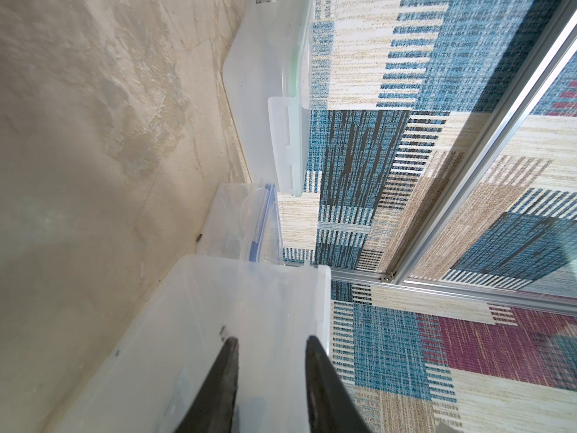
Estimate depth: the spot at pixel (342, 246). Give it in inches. 30.2
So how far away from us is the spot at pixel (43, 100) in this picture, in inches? 3.0
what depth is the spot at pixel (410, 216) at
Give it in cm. 62.6
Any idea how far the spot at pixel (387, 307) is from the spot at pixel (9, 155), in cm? 89.1
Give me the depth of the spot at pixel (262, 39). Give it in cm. 20.9
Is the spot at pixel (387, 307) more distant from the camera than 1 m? no
